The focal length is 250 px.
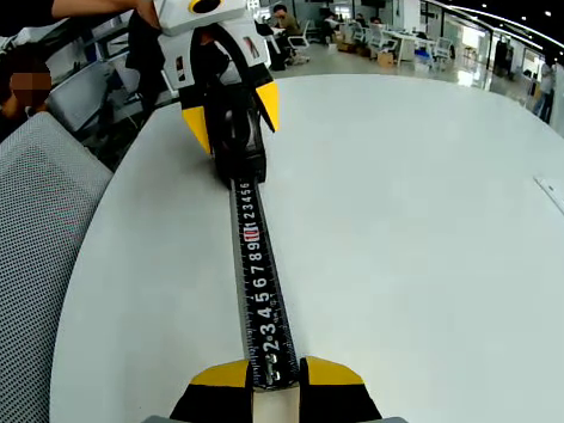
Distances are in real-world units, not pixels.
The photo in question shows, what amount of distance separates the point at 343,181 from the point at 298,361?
150mm

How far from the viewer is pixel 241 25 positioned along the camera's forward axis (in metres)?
0.189

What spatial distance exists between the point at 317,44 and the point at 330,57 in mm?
1042

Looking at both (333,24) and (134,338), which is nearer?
(134,338)

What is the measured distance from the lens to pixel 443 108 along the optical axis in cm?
34.8

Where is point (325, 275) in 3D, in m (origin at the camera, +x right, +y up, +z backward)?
(0.027, -0.039, -0.152)

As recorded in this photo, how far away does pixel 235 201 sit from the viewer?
7.92 inches

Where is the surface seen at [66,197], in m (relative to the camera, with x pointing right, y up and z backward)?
(-0.273, 0.025, -0.235)

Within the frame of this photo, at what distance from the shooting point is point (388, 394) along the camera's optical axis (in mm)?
96

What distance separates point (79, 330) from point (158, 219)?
4.86 inches

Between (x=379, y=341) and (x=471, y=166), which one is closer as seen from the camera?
(x=379, y=341)

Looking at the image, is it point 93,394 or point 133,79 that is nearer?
point 93,394

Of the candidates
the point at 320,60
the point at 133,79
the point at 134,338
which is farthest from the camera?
the point at 320,60

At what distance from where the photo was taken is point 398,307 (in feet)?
0.427

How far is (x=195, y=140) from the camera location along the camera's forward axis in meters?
0.326

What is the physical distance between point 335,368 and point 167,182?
245 mm

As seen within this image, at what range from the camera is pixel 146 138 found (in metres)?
0.377

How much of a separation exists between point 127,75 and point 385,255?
54.95 inches

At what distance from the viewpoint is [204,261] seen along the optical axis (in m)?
0.172

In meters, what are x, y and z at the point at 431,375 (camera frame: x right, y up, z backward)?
(0.083, -0.087, -0.098)

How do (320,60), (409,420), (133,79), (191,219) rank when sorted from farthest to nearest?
(320,60) → (133,79) → (191,219) → (409,420)

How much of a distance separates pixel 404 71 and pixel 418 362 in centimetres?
414.7

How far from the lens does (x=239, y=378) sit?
7.7cm
